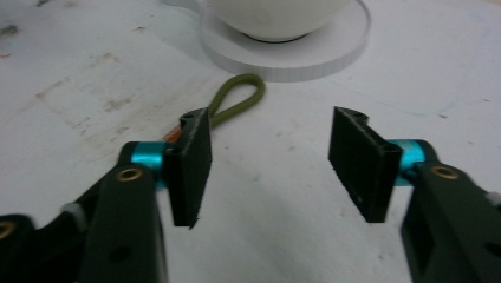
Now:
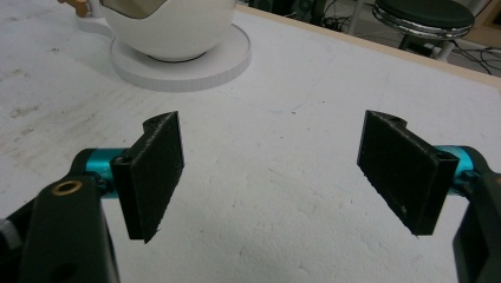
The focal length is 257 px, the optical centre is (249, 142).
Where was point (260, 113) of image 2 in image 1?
[395, 116]
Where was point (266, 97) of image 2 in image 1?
[399, 91]
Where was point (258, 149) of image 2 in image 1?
hidden
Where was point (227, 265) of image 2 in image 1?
out of view
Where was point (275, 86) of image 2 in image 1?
[409, 75]
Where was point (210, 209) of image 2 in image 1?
[349, 258]
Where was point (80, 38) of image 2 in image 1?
[165, 13]
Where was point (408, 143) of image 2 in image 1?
on the gripper
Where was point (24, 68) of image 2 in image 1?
[113, 52]
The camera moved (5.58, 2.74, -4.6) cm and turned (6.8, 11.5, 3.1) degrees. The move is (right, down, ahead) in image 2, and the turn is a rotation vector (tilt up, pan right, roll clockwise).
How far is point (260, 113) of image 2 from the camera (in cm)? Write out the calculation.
In image 1: (395, 116)
Lens distortion: small
Corrected for the turn = (395, 116) rotated by (-6.8, -11.5, -3.1) degrees = (332, 142)
Disparity in x = 332 - 260 = 72 px
Pixels from centre = 332 - 249 = 83 px
Depth = (focal length · move right - pixels from centre · move ahead) / disparity = (257 · 5.58 - 83 · (-4.6)) / 72 = (1434.06 - (-381.8)) / 72 = 1815.86 / 72 = 25.2 cm
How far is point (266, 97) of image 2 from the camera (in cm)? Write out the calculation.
In image 1: (399, 91)
Lens distortion: small
Corrected for the turn = (399, 91) rotated by (-6.8, -11.5, -3.1) degrees = (333, 119)
Disparity in x = 333 - 266 = 67 px
Pixels from centre = 333 - 249 = 84 px
Depth = (focal length · move right - pixels from centre · move ahead) / disparity = (257 · 5.58 - 84 · (-4.6)) / 67 = (1434.06 - (-386.4)) / 67 = 1820.46 / 67 = 27.2 cm
